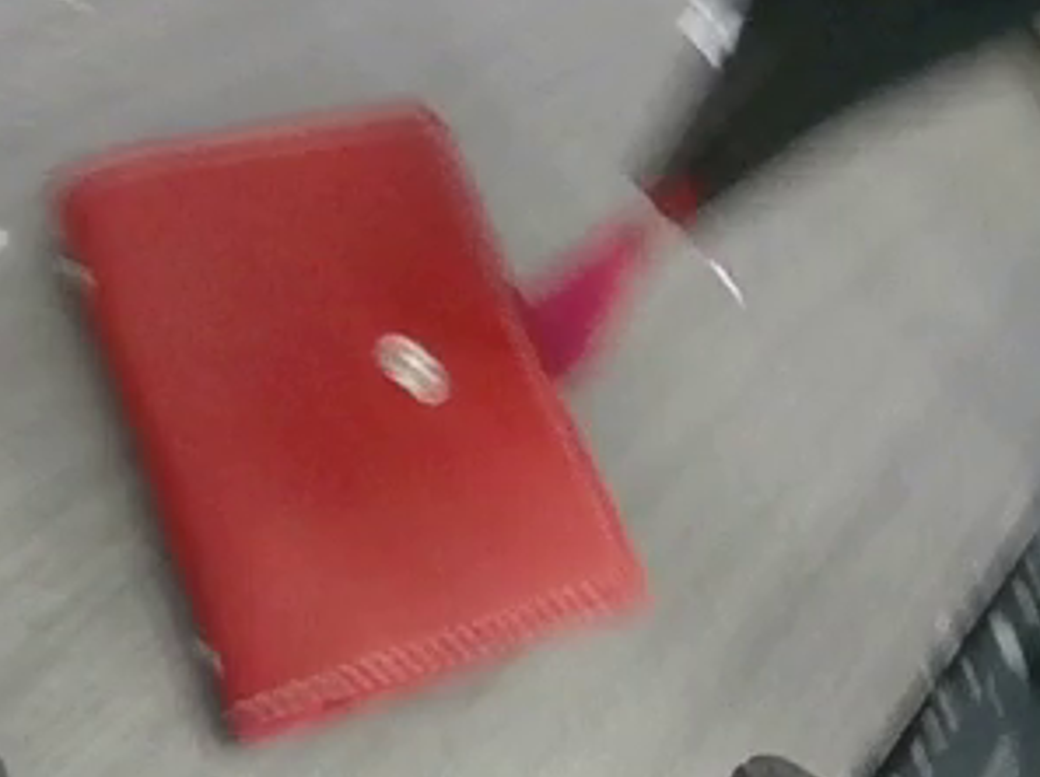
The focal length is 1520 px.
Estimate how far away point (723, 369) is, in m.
0.351
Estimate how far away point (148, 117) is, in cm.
30.1
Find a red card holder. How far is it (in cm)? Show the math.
Location: (393, 533)
Endpoints: (141, 463), (519, 335)
Apparent span = √((519 − 141)² + (463 − 335)²) = 399 px
True span ≈ 7.2 cm
Depth = focal length × true span / apparent span = 1520 × 7.2 / 399 = 27.4 cm
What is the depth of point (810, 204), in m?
0.397
